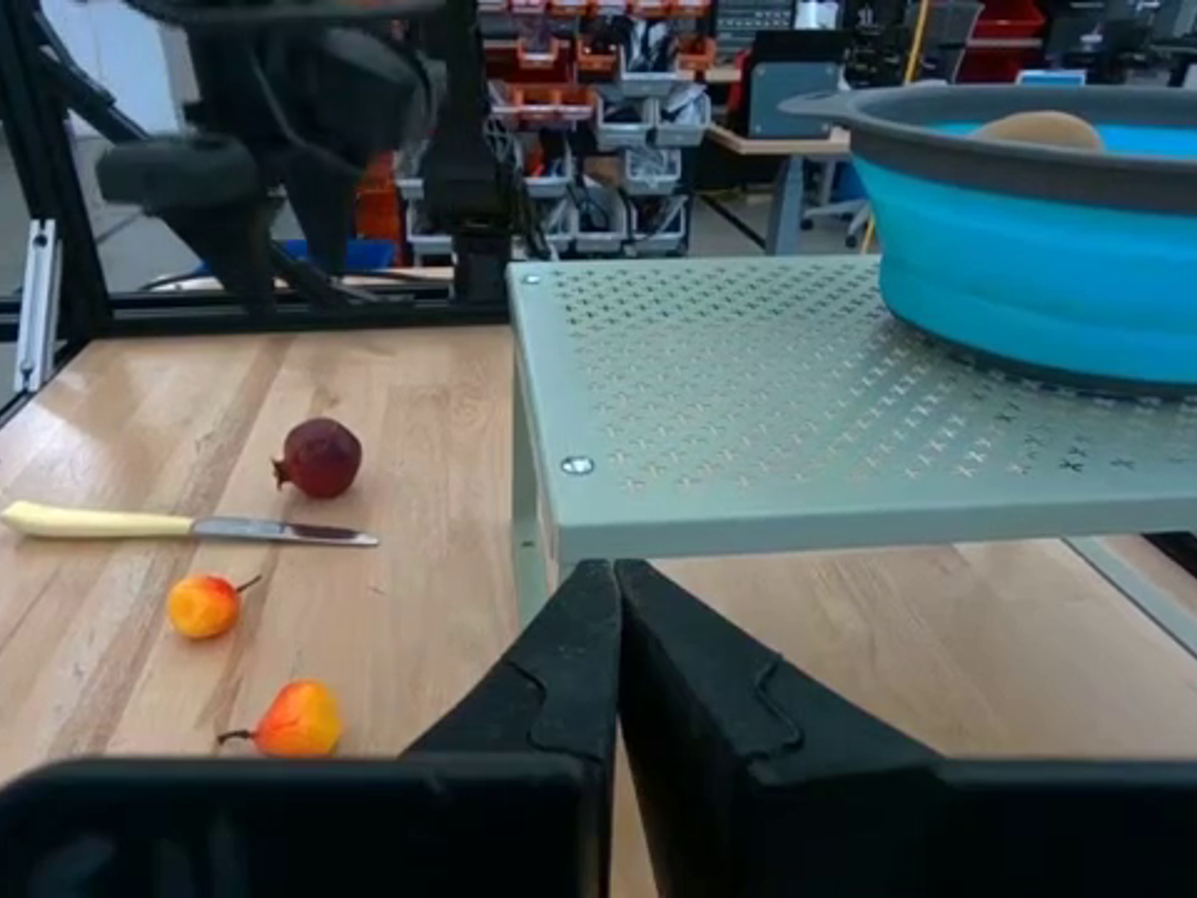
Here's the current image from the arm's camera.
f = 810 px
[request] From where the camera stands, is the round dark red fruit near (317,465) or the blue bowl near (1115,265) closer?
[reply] The blue bowl.
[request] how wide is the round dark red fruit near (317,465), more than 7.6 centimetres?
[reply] No.
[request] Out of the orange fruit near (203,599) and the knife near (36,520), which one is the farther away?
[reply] The knife.
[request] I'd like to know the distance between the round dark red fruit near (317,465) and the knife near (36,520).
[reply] ~0.160 metres.
